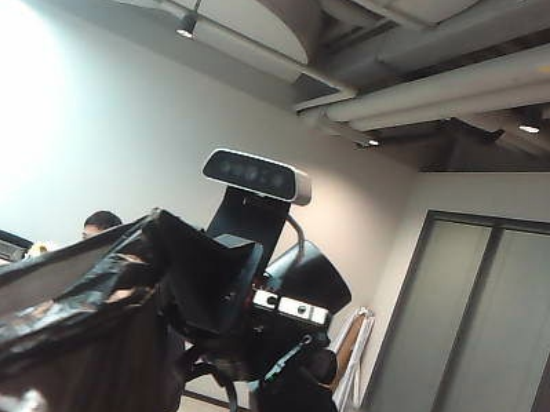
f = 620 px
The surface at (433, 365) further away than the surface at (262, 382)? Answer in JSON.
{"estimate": true}
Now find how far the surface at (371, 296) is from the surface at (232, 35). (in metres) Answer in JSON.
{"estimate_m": 2.60}
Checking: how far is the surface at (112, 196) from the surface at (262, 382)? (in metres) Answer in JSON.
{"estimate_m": 4.32}
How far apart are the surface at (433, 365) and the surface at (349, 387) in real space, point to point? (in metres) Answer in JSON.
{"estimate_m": 0.95}
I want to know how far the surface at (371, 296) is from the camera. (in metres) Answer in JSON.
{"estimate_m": 5.53}
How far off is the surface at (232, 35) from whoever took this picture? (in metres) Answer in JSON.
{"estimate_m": 4.28}
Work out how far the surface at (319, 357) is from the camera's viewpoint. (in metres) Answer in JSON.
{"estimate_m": 0.49}
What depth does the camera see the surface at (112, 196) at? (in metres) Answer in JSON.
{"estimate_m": 4.61}
